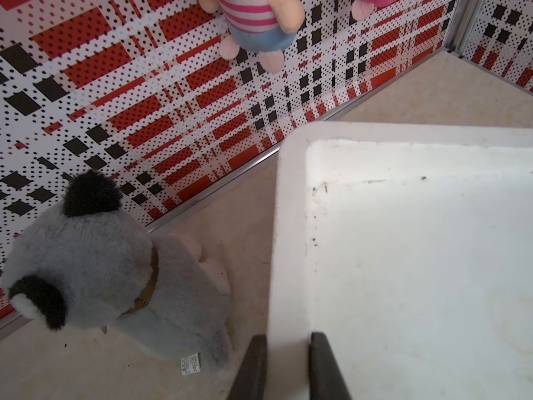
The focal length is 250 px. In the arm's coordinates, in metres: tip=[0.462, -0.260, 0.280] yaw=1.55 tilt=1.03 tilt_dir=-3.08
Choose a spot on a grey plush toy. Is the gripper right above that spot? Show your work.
Grey plush toy: at (90, 274)
Spot straight below the gripper: (285, 347)
Offset right in the image ≈ -0.179 m
Offset up in the image ≈ 0.059 m
Image right, in the arm's axes = (cos(yaw), sin(yaw)) = (cos(1.55), sin(1.55)) = (0.021, 1.000)
Image up, in the arm's axes = (-sin(yaw), cos(yaw)) = (-1.000, 0.021)
Move = offset right × image right + offset up × image up = -0.179 × (0.021, 1.000) + 0.059 × (-1.000, 0.021) = (-0.063, -0.178) m
New position = tip + move = (0.462, -0.260) + (-0.063, -0.178) = (0.399, -0.438) m
Distance to move = √((-0.063)² + (-0.178)²) = 0.189 m
Lined up (within 0.02 m)? 0.189 ≥ 0.02, so no
